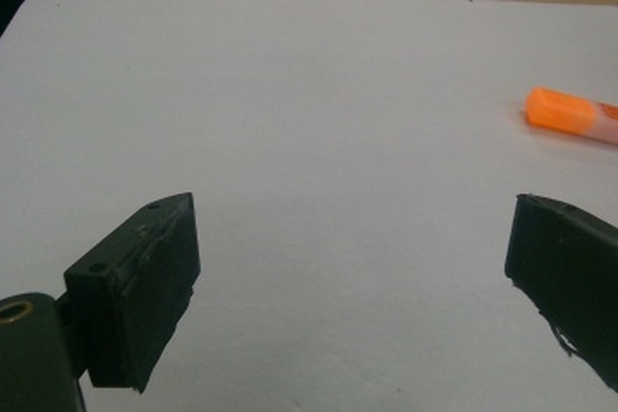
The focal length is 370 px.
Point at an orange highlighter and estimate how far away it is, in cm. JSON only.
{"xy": [563, 112], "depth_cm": 23.6}
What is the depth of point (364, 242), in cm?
16.9
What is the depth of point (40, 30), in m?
0.258
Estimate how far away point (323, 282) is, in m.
0.153
